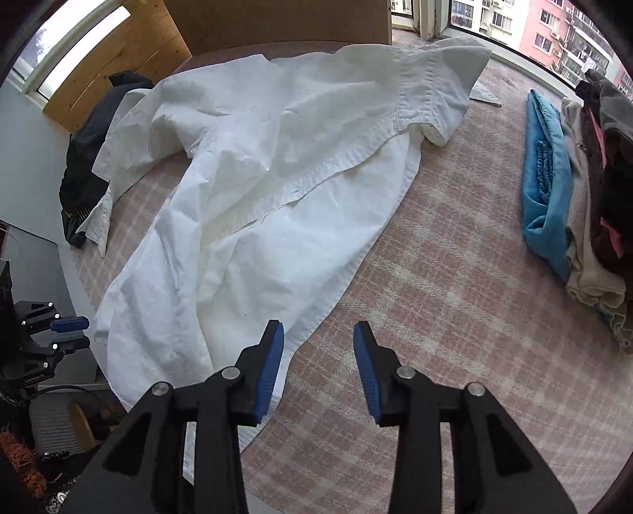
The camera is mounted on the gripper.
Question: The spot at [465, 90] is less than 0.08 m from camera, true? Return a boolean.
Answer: false

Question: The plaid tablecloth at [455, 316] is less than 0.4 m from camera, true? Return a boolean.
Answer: true

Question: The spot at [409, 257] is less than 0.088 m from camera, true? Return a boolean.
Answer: false

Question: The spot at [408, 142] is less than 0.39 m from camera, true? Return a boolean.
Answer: true

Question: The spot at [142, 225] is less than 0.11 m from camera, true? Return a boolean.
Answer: false

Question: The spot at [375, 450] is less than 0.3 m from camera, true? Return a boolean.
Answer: true

